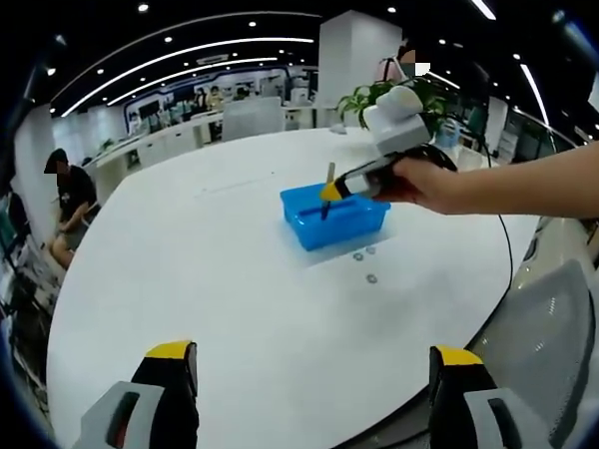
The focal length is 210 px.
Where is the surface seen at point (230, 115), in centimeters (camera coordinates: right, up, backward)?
(-52.7, 82.3, -137.0)

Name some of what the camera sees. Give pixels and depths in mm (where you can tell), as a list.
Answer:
- potted plant (368, 99): 625 mm
- container (334, 218): 310 mm
- person (68, 200)

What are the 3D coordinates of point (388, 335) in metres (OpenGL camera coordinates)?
(0.107, -0.133, -0.212)

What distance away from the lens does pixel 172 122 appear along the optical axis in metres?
3.900

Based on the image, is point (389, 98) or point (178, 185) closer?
point (389, 98)

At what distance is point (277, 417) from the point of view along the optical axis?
143mm

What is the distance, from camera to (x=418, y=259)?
0.311 meters

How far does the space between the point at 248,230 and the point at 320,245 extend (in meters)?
0.142

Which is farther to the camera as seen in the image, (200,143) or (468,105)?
(468,105)

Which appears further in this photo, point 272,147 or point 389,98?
point 272,147

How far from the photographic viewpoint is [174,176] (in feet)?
2.178

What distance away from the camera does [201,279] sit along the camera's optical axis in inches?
11.61

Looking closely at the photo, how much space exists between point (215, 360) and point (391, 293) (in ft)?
0.812

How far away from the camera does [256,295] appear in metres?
0.271

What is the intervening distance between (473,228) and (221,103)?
534.1cm

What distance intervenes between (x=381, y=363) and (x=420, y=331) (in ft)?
0.229

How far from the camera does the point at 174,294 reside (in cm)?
27.1

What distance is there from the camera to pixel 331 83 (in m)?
2.764
